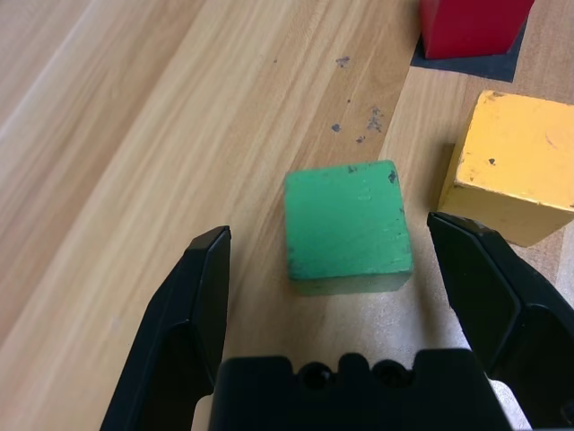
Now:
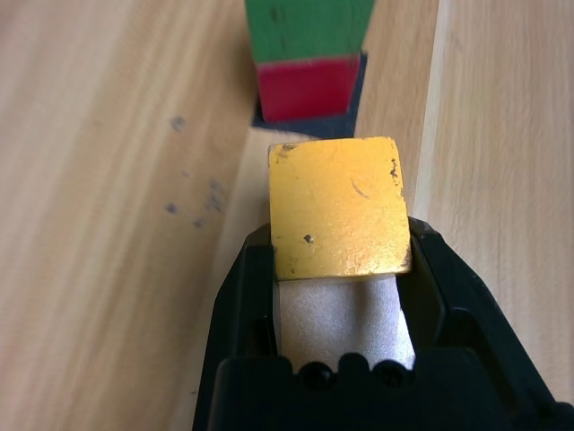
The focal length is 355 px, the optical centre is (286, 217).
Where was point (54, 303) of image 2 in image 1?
[233, 194]
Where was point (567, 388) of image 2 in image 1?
out of view
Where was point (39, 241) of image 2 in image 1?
[224, 146]
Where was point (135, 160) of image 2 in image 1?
[306, 89]
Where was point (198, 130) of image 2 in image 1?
[362, 67]
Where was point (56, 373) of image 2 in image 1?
hidden
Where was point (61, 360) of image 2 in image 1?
hidden
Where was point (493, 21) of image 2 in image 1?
out of view
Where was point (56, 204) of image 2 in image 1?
[239, 120]
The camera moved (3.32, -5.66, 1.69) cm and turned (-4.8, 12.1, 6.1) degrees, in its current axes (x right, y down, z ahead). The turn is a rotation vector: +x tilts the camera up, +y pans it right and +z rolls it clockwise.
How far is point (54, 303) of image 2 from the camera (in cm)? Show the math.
Match in image 1: (233, 194)
Lens distortion: small
Without the rotation = (233, 194) rotated by (4.8, -12.1, -6.1) degrees = (148, 172)
Disparity in y = 172 - 303 = -131 px
Pixels from centre = 172 - 217 = -45 px
Depth = (focal length · move down - pixels from centre · move ahead) / disparity = (355 · (-5.66) - (-45) · 1.69) / (-131) = (-2009.3 - (-76.05)) / (-131) = -1933.25 / (-131) = 14.8 cm
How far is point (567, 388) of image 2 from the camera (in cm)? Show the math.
Match in image 1: out of view, so can't triangulate
Estimated depth ≈ 13.6 cm
